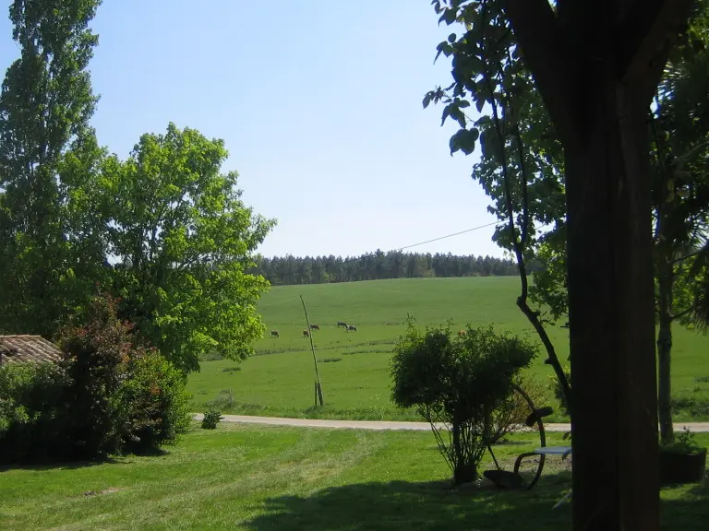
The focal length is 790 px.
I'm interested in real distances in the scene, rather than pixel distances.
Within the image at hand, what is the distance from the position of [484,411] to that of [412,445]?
10.4 meters

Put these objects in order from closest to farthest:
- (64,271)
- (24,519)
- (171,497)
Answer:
(24,519), (171,497), (64,271)

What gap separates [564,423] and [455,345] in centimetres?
2036

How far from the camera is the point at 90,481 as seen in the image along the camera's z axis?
17.6 m

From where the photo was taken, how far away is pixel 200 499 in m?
13.6

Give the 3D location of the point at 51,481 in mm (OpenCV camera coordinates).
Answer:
(-6751, 4820, 17347)

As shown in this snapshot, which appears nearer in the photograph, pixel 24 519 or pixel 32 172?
pixel 24 519

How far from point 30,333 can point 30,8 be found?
51.6 feet

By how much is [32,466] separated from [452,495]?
41.6ft

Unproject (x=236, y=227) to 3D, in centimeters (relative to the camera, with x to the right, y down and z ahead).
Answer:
(-584, -190, 3888)

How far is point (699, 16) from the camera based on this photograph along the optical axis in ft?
18.1

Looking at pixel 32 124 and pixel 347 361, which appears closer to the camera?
pixel 32 124

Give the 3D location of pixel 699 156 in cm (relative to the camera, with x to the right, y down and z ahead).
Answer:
(460, -146, 1064)

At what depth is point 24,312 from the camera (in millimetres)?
37039

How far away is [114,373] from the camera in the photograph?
22237 mm

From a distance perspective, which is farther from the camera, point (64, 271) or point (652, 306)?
point (64, 271)

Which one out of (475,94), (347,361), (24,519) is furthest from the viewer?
(347,361)

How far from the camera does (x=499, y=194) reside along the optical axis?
43.5 ft

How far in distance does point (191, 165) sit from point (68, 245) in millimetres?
6980

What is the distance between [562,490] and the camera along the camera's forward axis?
12.9 metres

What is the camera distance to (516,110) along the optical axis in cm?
447

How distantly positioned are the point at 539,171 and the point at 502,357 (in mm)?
3642

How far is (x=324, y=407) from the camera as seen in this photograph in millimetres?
42814
